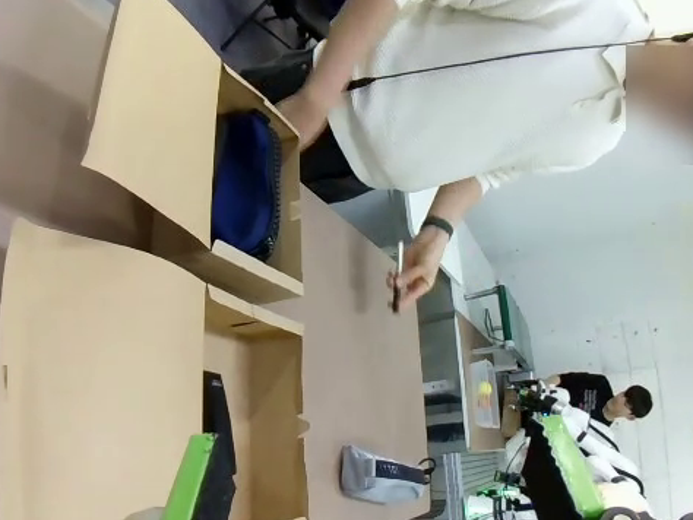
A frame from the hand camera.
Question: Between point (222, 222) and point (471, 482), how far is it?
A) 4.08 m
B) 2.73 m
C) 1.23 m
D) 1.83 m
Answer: D) 1.83 m

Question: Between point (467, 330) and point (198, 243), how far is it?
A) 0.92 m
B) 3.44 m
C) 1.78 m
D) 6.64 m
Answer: C) 1.78 m

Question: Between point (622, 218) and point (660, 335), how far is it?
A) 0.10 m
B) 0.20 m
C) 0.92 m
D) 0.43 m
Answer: C) 0.92 m

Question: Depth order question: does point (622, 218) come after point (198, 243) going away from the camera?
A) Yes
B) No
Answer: A) Yes

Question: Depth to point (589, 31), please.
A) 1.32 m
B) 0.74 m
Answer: B) 0.74 m

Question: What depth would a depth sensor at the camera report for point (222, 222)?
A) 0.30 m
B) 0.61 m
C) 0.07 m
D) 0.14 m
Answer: B) 0.61 m

